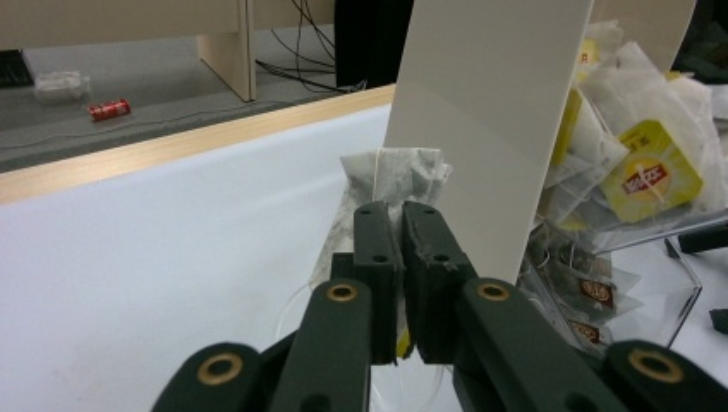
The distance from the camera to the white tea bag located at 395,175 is 12.8 cm.
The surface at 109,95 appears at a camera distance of 157.0 cm.
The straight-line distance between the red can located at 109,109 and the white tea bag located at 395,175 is 169.4 cm.
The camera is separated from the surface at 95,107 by 142.5 cm.
